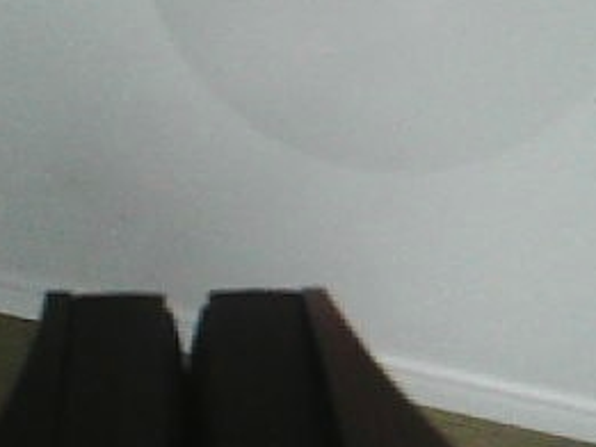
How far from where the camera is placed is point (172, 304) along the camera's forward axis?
0.906 ft

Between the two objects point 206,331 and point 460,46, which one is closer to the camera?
point 206,331

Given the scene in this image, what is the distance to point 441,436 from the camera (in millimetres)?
88

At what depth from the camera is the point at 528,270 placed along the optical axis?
0.289m

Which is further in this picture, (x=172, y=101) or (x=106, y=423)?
(x=172, y=101)

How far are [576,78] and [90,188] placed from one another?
0.424ft

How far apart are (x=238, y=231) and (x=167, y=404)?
19.0 centimetres

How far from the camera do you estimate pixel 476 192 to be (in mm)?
290

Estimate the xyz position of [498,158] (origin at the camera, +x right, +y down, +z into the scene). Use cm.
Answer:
(5.1, -1.7, 29.2)

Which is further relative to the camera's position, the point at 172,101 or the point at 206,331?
the point at 172,101

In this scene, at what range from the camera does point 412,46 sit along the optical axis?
29.4cm

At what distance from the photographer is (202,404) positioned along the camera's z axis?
0.314ft

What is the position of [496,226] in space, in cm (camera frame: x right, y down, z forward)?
(4.9, 0.0, 29.0)

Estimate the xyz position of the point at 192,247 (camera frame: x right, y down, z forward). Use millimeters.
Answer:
(-26, 6, 279)

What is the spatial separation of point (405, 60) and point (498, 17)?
0.092 ft

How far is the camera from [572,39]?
0.300 m

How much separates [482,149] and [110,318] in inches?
8.00

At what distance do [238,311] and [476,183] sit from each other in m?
0.192

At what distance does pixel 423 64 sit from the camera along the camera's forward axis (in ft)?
0.963

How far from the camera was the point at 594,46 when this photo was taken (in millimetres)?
300
